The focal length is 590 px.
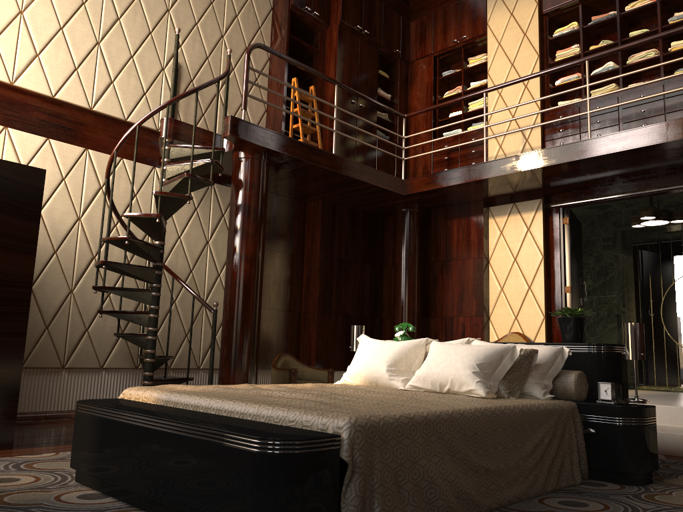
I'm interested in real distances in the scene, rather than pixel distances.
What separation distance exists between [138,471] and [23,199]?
1.97 metres

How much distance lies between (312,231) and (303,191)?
1.66 feet

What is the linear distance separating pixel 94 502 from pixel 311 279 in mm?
4290

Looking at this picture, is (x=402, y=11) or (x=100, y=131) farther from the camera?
(x=402, y=11)

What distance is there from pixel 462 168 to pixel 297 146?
1.65 meters

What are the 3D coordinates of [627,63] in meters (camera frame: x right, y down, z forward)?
(2.73, -1.84, 5.64)

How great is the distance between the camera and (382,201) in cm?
642

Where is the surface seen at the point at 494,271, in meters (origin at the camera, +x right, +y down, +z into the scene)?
(1.58, 0.15, 6.11)

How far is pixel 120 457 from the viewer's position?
214 centimetres

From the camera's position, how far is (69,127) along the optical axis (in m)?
4.84

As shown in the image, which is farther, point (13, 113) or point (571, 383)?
point (13, 113)

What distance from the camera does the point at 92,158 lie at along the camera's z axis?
4858 mm

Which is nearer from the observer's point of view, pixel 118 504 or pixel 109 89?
pixel 118 504

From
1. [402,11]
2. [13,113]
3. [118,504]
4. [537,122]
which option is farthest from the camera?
[402,11]

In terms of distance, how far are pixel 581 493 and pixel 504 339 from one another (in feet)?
10.8

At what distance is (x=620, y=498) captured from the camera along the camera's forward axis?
8.08ft

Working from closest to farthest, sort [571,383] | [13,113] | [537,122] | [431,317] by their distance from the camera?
[571,383], [13,113], [537,122], [431,317]

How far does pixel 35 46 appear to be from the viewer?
15.1 ft

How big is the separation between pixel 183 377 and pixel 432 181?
3.00 metres

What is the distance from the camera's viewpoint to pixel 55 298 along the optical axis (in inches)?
179

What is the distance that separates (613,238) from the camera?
6887 millimetres

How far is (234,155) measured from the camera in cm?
494

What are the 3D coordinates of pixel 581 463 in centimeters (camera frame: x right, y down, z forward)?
(113, 98, 279)
